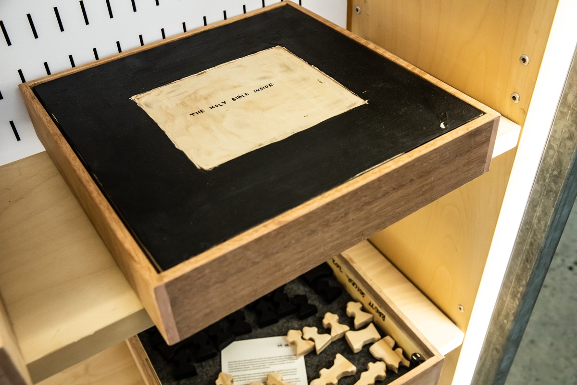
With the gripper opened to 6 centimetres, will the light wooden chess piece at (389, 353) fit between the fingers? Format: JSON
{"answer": true}
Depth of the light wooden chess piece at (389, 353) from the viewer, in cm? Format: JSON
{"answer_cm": 94.6}
